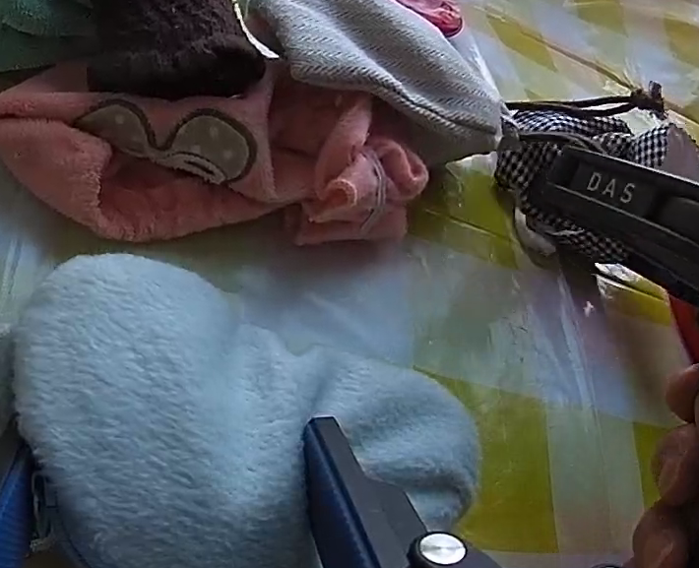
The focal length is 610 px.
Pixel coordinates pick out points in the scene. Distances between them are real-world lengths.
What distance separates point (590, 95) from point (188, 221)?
0.365 m

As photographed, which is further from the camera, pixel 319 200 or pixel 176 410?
pixel 319 200

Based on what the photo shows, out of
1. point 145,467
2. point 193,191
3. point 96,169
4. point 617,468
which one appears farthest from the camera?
point 617,468

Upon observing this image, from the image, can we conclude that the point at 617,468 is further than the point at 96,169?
Yes

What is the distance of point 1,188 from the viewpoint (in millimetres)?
156

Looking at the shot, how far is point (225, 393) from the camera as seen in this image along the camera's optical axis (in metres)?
0.112

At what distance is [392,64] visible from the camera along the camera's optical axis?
0.635 ft

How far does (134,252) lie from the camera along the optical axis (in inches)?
6.47

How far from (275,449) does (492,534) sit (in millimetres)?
92

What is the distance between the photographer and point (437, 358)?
195mm

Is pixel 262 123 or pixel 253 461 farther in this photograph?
pixel 262 123

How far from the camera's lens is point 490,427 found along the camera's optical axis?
189 mm

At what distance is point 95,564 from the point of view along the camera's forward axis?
88 millimetres

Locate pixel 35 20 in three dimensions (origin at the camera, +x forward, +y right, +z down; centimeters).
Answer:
(15.3, -9.0, -8.1)

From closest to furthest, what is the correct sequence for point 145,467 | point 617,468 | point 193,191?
point 145,467 → point 193,191 → point 617,468

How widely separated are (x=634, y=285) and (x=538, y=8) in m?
0.298

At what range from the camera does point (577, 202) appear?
213mm

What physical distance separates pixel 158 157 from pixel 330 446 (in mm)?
100

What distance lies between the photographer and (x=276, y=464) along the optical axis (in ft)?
0.355

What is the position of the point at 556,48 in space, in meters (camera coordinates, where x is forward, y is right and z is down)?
(0.449, 0.179, -0.183)

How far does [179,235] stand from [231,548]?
4.01 inches

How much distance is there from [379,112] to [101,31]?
0.087 meters

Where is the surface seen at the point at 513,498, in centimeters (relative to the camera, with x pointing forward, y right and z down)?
(17.8, 5.4, 6.5)
